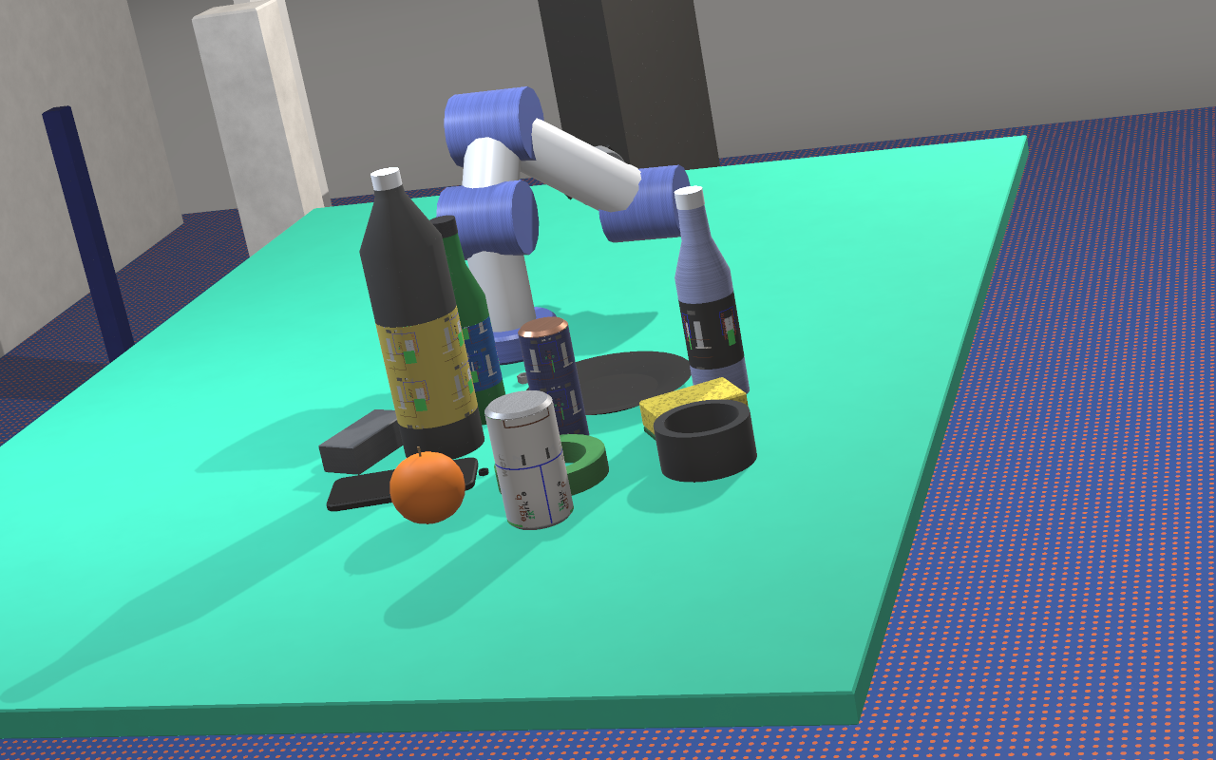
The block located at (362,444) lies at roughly 2.21m from the camera.
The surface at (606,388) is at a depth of 2.31m.
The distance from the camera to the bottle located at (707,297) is 2.18m.
